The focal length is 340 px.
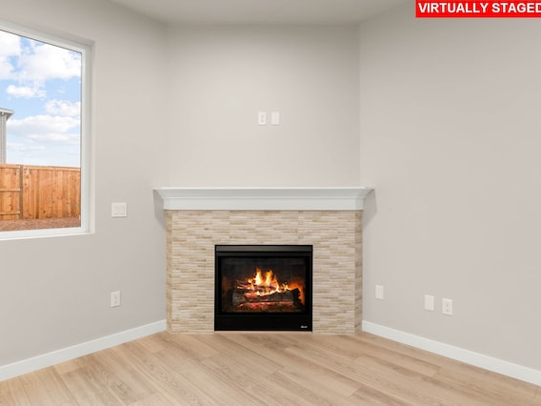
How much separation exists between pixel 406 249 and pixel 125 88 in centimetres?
262

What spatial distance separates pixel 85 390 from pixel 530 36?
137 inches

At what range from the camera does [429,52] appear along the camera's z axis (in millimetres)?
2617

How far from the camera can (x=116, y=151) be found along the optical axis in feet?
8.81

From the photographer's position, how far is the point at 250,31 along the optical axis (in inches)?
119

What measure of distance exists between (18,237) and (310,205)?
7.04 ft

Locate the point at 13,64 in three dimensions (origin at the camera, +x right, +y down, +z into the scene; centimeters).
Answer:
(-177, -95, 229)

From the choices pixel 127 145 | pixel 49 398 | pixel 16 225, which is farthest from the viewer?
pixel 127 145

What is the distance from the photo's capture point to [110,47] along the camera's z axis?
8.62 ft

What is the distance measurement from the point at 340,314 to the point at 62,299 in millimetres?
2161

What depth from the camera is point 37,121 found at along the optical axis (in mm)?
2423

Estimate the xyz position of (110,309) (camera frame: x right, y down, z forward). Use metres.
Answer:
(-1.26, 0.84, 2.65)

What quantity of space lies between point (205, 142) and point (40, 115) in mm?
1247

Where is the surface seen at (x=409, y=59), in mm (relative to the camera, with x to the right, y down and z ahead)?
(1097, -1137, 2735)

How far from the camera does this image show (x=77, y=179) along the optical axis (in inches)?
103

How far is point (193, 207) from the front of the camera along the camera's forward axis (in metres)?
2.88

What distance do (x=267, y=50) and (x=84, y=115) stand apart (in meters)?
1.62

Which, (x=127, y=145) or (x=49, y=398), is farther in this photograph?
(x=127, y=145)

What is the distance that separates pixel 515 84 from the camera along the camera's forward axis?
223 centimetres

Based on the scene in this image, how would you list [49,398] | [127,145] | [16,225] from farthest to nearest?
1. [127,145]
2. [16,225]
3. [49,398]

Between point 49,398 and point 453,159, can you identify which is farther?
point 453,159

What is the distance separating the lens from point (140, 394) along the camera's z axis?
77.9 inches
